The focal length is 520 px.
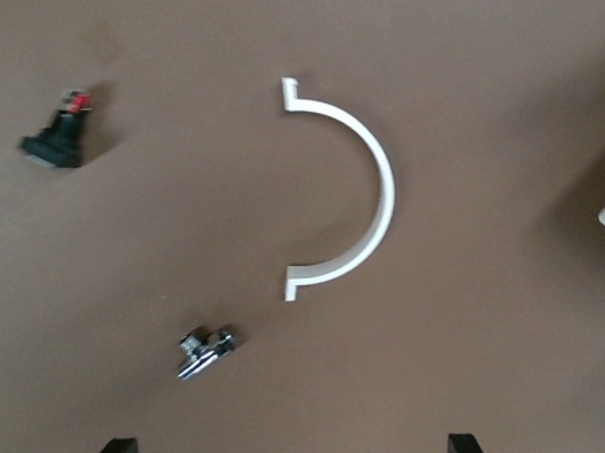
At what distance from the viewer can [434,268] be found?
0.489 metres

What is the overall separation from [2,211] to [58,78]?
0.128m

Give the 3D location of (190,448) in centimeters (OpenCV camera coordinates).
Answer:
(-11.8, 23.4, 54.3)

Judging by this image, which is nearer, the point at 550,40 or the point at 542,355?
the point at 550,40

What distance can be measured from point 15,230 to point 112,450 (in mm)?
390

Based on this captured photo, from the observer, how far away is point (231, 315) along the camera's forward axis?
0.498 metres

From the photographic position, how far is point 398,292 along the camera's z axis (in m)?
0.495

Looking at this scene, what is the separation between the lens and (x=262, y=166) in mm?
456

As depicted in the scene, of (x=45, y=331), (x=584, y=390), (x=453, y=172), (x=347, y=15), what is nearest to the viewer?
(x=347, y=15)

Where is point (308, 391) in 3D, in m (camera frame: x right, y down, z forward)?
(0.006, 0.169, 0.526)

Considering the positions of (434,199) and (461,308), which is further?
(461,308)

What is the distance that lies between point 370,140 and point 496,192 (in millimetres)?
132

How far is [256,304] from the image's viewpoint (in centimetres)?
49.5

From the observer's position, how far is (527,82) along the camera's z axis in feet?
1.442

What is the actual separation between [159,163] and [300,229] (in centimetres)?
13.4

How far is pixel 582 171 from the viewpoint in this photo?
463 mm

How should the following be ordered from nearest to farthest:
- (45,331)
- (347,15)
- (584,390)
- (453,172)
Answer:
(347,15) < (453,172) < (45,331) < (584,390)

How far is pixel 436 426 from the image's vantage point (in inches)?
21.39

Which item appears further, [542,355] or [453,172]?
[542,355]

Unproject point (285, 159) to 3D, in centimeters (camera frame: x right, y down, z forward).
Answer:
(-1.4, -5.8, 45.5)

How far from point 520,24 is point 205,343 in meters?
0.396

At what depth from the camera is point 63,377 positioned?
514mm

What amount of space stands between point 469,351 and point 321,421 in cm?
17.0
